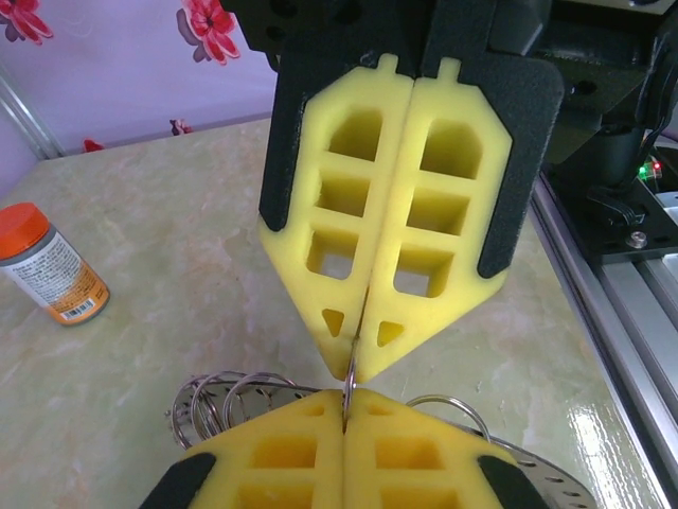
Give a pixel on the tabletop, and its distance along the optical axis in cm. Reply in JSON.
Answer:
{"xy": [160, 351], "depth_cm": 34.5}

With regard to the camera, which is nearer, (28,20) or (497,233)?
(497,233)

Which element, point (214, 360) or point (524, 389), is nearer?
point (524, 389)

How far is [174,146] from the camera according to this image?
2.077 feet

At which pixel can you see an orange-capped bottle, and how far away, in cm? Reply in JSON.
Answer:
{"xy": [53, 266], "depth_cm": 34.8}

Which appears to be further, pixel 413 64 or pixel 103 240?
pixel 103 240

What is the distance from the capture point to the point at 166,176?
56.6 cm

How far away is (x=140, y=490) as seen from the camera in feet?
0.868

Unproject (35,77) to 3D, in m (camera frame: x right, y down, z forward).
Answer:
(-0.485, -0.281, 0.658)

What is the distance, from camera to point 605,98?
0.104 meters

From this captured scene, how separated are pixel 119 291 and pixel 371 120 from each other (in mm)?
406

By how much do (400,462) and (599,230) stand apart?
0.329 meters

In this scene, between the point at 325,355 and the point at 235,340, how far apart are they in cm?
26.7

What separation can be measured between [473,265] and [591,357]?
0.790 feet

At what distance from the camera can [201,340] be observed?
0.344 metres

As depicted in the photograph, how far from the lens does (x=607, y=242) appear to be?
1.047 feet

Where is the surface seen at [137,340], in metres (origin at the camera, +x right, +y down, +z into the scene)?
(-0.175, 0.075, 0.359)

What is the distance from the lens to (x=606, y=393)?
0.249 m

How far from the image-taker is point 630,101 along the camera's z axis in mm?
283
